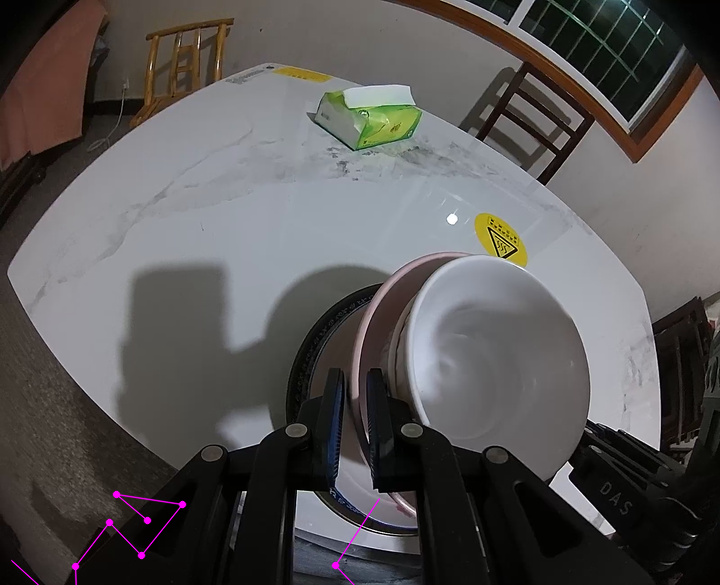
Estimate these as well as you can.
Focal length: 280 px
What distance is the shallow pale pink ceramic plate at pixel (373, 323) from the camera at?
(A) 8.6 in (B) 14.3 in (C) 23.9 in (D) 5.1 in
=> (D) 5.1 in
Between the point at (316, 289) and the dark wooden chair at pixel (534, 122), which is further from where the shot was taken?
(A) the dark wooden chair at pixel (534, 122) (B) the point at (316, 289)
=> (A) the dark wooden chair at pixel (534, 122)
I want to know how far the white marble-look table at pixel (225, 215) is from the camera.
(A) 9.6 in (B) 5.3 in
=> (A) 9.6 in
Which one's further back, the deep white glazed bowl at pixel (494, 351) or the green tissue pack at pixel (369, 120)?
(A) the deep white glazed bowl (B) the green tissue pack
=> (B) the green tissue pack
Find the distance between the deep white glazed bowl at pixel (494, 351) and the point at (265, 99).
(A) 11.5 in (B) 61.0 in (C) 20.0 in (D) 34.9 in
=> (C) 20.0 in
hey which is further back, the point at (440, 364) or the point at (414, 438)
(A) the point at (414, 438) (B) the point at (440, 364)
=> (B) the point at (440, 364)
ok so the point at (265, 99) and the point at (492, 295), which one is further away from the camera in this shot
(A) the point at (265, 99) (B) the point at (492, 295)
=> (A) the point at (265, 99)
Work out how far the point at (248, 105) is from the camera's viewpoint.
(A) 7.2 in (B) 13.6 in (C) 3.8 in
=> (B) 13.6 in
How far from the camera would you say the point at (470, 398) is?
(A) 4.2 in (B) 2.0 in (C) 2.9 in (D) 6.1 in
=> (D) 6.1 in
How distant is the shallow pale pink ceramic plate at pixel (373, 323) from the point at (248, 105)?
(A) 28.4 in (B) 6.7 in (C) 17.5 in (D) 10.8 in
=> (C) 17.5 in
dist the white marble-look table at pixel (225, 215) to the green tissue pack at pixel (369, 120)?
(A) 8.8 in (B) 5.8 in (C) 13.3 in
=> (A) 8.8 in
